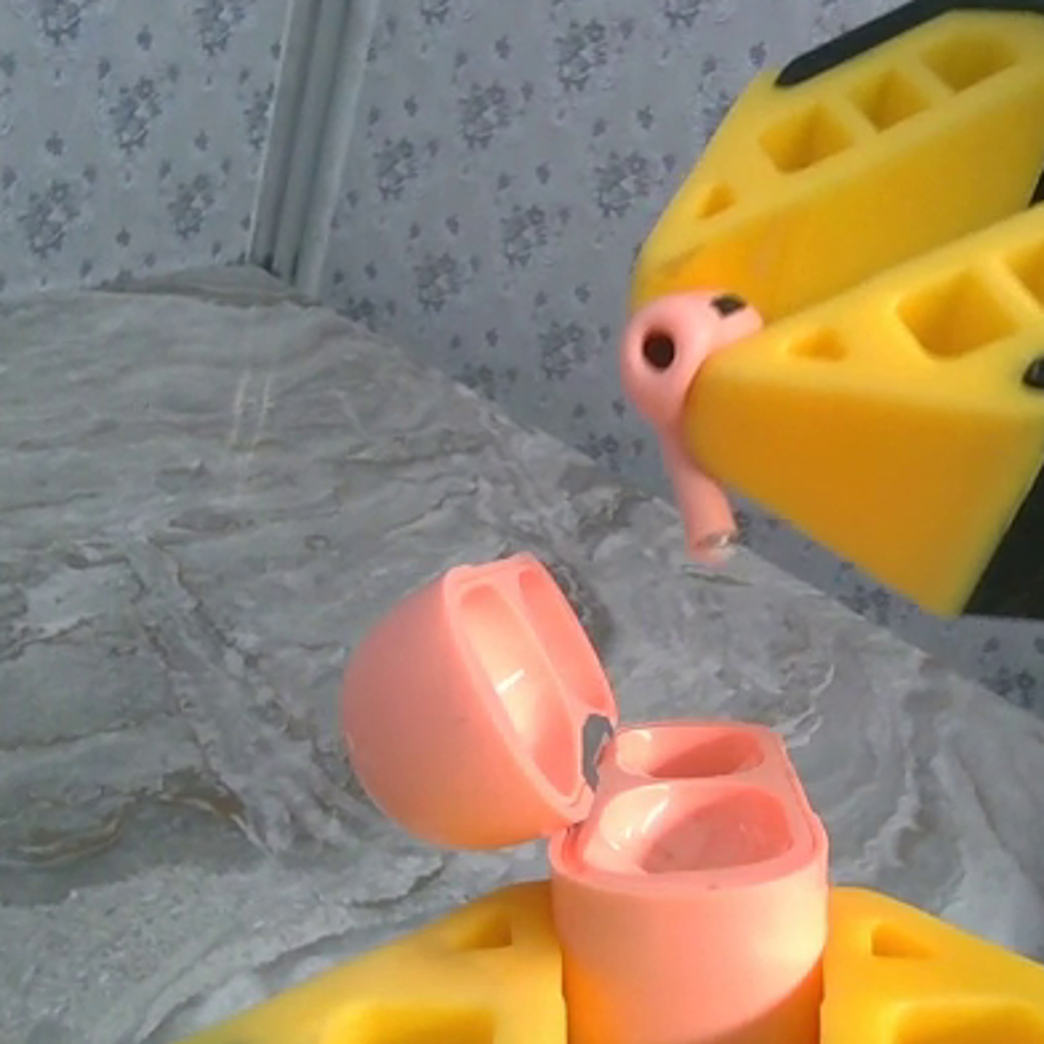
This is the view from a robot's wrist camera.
Q: distance between the salmon-orange charging case seen at (683, 994) and the lid seen at (478, 693)? Tell me briefly.

It's about 2.6 centimeters.

Estimate depth: the salmon-orange charging case seen at (683, 994). Tell me briefly.

It's 7.1 centimeters away.

How wide is the lid seen at (478, 693), for grasping purposes? Tell me briefly.

I'd put it at 2.2 centimeters.

